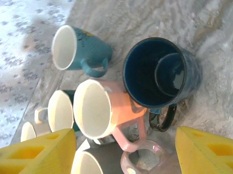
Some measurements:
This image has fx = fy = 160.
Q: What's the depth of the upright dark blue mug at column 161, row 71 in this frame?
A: about 28.0 cm
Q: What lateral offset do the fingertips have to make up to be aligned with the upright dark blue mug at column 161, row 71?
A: 6.4 cm right
